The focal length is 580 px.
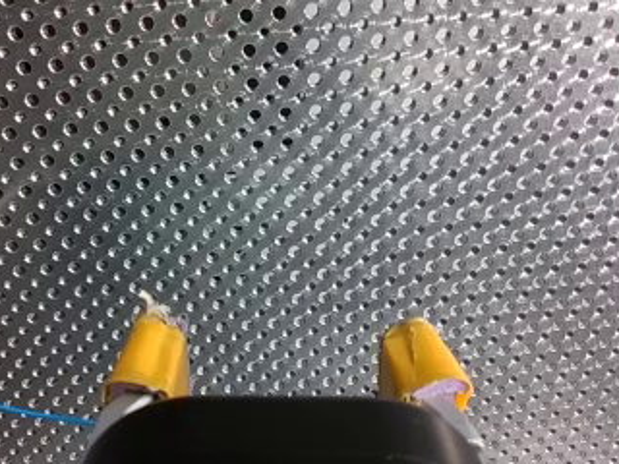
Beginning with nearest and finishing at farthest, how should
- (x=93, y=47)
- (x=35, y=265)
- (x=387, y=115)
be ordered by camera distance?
1. (x=93, y=47)
2. (x=387, y=115)
3. (x=35, y=265)

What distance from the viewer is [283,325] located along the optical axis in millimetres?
448

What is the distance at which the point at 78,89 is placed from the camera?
1.196 feet

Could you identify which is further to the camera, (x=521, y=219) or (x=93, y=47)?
(x=521, y=219)

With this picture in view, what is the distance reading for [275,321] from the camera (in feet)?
1.46

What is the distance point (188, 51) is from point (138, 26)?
33 millimetres

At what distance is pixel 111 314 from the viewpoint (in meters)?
0.43

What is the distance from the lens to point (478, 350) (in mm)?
470

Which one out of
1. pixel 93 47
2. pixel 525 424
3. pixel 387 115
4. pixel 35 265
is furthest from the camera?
pixel 525 424

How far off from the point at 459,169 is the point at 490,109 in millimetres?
43

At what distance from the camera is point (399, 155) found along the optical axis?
39.8 cm

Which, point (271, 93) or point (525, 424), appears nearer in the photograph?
point (271, 93)

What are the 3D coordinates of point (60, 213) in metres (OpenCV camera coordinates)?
(-0.173, -0.013, 0.399)

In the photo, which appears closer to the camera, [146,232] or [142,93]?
[142,93]

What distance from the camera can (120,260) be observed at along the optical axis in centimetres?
41.5

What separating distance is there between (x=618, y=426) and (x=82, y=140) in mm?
491

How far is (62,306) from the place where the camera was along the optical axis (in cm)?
42.7

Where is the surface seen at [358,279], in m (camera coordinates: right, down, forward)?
(0.037, 0.035, 0.436)

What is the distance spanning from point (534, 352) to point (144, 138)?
1.122 ft

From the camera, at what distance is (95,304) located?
429 mm

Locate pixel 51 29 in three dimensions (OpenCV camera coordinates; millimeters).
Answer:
(-157, -123, 352)

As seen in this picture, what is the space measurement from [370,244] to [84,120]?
21.3 centimetres

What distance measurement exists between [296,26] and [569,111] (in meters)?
0.19
